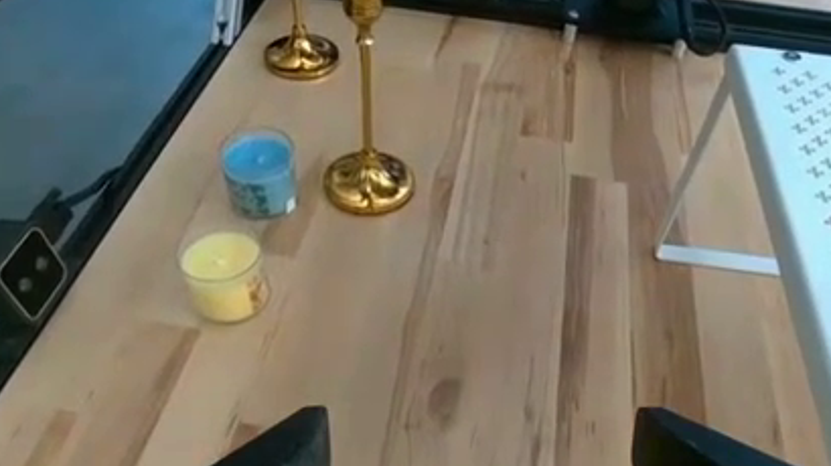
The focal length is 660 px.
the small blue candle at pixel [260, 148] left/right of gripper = left
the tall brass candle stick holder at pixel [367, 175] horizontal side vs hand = left
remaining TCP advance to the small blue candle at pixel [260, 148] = 14.8 inches
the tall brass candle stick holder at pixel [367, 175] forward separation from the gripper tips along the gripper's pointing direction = 15.3 inches
